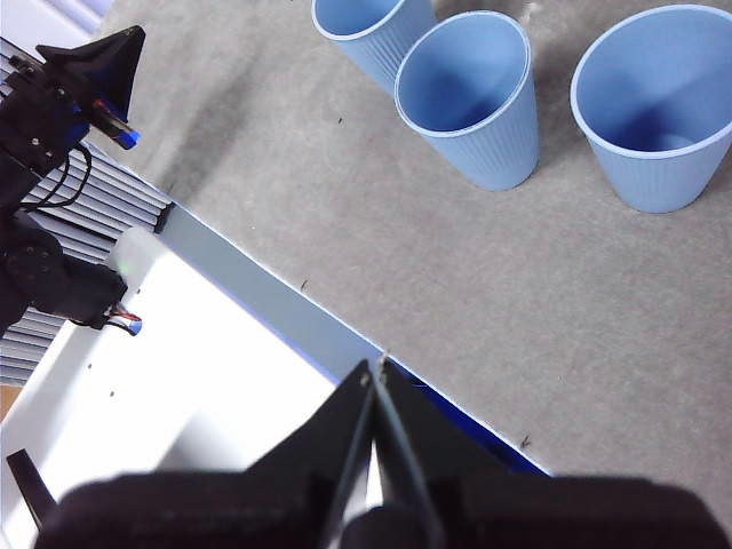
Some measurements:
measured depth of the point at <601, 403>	32 centimeters
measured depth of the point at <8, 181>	41 centimeters
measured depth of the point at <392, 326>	40 centimeters
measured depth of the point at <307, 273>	45 centimeters
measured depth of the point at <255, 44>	57 centimeters
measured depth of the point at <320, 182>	47 centimeters
